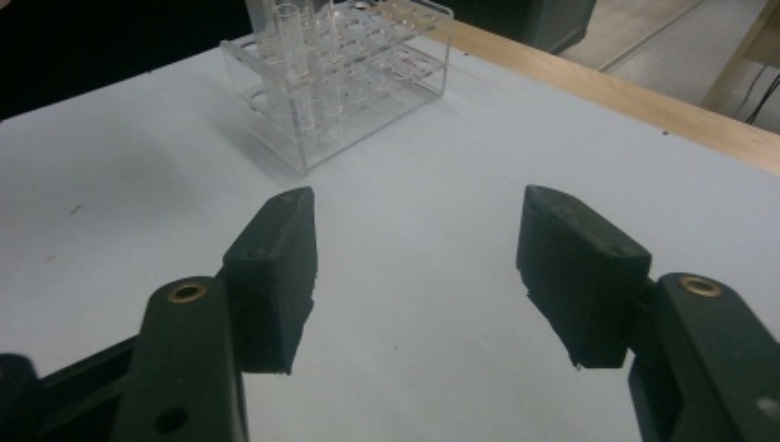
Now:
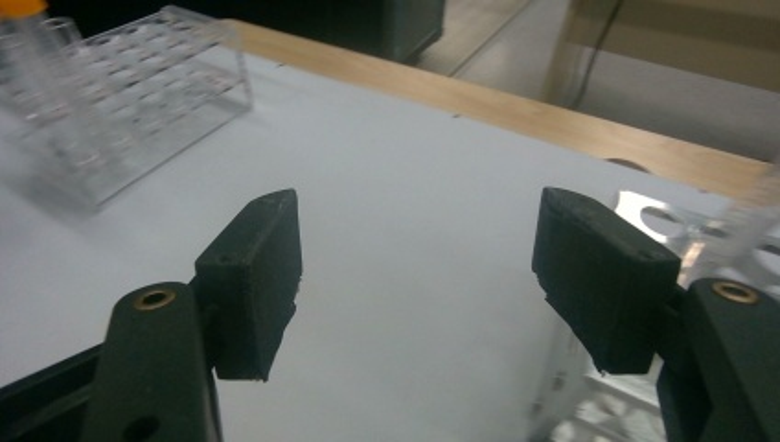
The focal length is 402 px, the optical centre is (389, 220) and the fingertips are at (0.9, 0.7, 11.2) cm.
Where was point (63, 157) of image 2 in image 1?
[293, 121]
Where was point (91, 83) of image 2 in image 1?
[326, 54]
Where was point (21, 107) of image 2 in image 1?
[272, 70]
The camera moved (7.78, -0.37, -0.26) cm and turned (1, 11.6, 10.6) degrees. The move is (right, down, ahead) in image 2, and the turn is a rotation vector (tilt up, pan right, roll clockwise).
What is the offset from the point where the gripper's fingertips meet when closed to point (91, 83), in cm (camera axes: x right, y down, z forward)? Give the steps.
Same point in image 1: (326, 54)
Lens distortion: small
Without the rotation = (326, 54) rotated by (-1, -11.6, -10.6) degrees = (209, 75)
Shift in x = 209 - 91 = 118 px
Pixels from centre = 209 - 389 = -180 px
Depth = (focal length * move right - pixels from centre * move ahead) / shift = (402 * 7.78 - (-180) * (-0.26)) / 118 = (3127.56 - 46.8) / 118 = 3080.76 / 118 = 26.1 cm
Right of the camera: about -19.6 cm
Down from the camera: about -9.0 cm
Offset = (right, down, depth) - fingertips = (-19.6, -9.0, 26.1) - (0.9, 0.7, 11.2) = (-20.5, -9.7, 14.9) cm
Between the fingers? no
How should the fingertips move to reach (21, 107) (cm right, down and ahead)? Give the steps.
Same point in image 1: (272, 70)
Lens distortion: small
Without the rotation = (272, 70) rotated by (-1, -11.6, -10.6) degrees = (150, 98)
Shift in x = 150 - 21 = 129 px
Pixels from centre = 150 - 389 = -239 px
Depth = (focal length * move right - pixels from centre * move ahead) / shift = (402 * 7.78 - (-239) * (-0.26)) / 129 = (3127.56 - 62.14) / 129 = 3065.42 / 129 = 23.8 cm
Right of the camera: about -22.0 cm
Down from the camera: about -6.8 cm
Offset = (right, down, depth) - fingertips = (-22.0, -6.8, 23.8) - (0.9, 0.7, 11.2) = (-22.9, -7.5, 12.6) cm
Between the fingers? no
